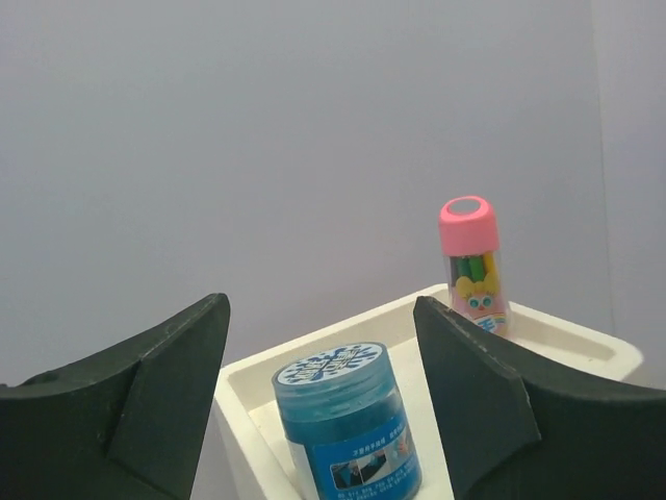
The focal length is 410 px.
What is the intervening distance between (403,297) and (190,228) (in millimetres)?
216

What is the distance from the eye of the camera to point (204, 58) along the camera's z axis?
0.344 metres

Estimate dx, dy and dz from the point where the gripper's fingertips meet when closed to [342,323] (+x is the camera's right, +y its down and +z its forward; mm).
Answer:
(18, 47, 231)

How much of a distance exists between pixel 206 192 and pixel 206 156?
0.100 feet

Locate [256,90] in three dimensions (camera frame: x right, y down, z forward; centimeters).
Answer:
(-6.2, -14.7, 36.7)

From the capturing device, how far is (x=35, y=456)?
56 mm

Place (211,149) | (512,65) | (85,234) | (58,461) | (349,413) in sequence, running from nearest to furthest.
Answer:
(58,461), (349,413), (85,234), (211,149), (512,65)

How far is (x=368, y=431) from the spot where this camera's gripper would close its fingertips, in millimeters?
83

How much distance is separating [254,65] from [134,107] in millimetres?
112

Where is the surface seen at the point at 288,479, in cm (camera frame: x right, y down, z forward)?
(-2.0, 12.5, 22.5)

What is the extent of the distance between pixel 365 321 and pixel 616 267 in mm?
443

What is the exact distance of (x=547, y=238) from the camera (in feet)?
1.767

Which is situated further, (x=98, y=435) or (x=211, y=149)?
(x=211, y=149)

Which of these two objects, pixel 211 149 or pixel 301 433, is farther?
pixel 211 149

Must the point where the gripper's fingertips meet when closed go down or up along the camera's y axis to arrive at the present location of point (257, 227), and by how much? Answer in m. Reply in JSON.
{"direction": "up", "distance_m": 0.041}

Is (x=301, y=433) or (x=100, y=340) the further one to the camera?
(x=100, y=340)

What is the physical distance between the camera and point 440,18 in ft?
1.467

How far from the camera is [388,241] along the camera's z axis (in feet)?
1.400

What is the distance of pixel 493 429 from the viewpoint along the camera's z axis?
0.083 metres

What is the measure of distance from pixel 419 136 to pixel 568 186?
253mm

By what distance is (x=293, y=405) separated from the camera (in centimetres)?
20.2

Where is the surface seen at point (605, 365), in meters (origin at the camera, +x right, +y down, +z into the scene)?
(0.194, 0.077, 0.279)

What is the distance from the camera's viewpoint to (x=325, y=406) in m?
0.194

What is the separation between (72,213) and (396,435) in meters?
0.280

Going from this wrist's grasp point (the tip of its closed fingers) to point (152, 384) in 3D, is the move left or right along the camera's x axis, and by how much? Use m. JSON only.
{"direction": "left", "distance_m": 0.036}

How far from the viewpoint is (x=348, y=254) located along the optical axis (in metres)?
0.405

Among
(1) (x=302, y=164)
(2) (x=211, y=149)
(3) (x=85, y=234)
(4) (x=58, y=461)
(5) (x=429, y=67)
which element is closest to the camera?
(4) (x=58, y=461)
